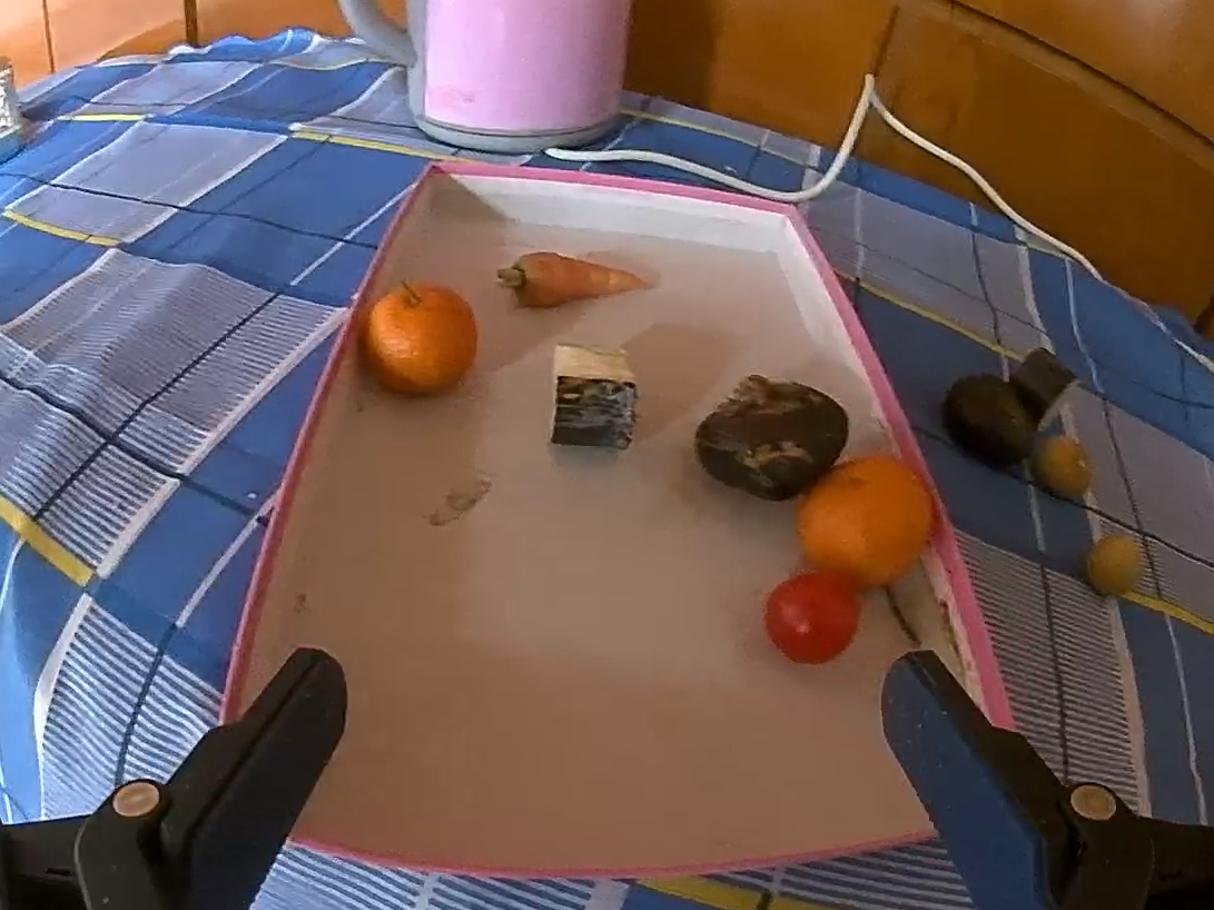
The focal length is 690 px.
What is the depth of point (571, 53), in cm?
36.0
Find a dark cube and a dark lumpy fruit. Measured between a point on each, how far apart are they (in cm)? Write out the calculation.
Dark cube: at (593, 394), depth ~ 20.3 cm
Dark lumpy fruit: at (771, 436), depth ~ 19.5 cm
Gap across the image ~ 5.3 cm
Depth gap = 20.3 - 19.5 = 0.8 cm
Straight-line distance = sqrt(gap across the image**2 + depth gap**2) = sqrt(5.3**2 + 0.8**2) = 5.4 cm
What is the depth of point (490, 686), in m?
0.16
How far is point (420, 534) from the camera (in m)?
0.19
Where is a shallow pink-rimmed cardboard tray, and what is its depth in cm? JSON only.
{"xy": [352, 394], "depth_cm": 21.4}
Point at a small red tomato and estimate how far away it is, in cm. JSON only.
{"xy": [810, 616], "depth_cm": 16.9}
